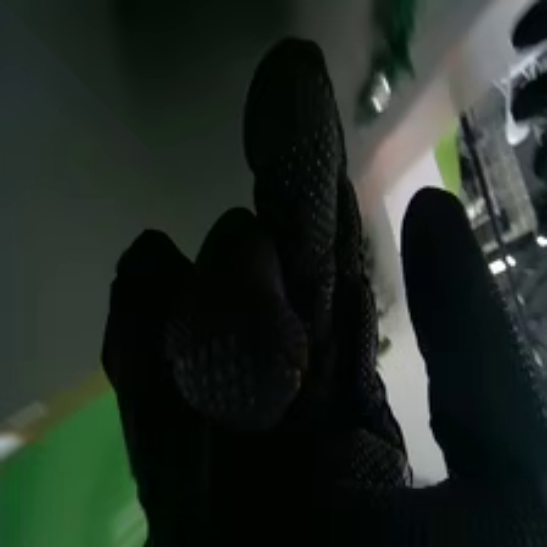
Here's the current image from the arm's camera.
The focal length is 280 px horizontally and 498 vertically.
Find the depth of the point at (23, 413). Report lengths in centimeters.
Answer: 26.8 cm
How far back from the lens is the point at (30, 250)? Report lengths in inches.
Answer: 5.3 in
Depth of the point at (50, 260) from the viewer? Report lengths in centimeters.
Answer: 14.7 cm
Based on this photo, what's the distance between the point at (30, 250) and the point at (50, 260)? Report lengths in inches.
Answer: 0.5 in
